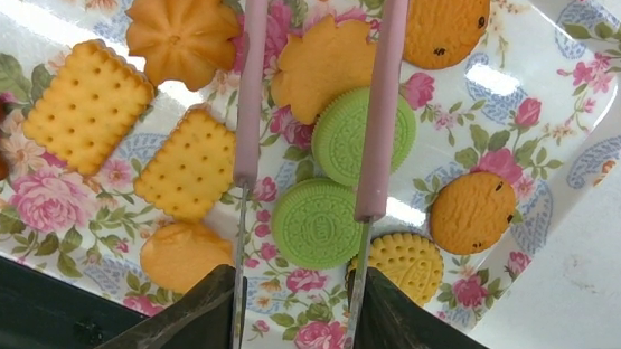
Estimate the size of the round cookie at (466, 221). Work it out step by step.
Real span: about 4.2 cm
Endpoints: (452, 251), (491, 173)
Span in pixels = sqrt((491 - 452)^2 + (251 - 173)^2) = 87 px
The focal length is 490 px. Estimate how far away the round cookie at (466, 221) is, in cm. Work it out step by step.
Distance from the camera = focal length * real span / span in pixels = 490 * 4.2 / 87 = 23.7 cm
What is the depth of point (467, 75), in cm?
20.8
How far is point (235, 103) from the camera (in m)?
0.199
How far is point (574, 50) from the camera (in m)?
0.209
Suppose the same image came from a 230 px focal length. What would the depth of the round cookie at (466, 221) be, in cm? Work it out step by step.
Distance from the camera = focal length * real span / span in pixels = 230 * 4.2 / 87 = 11.1 cm
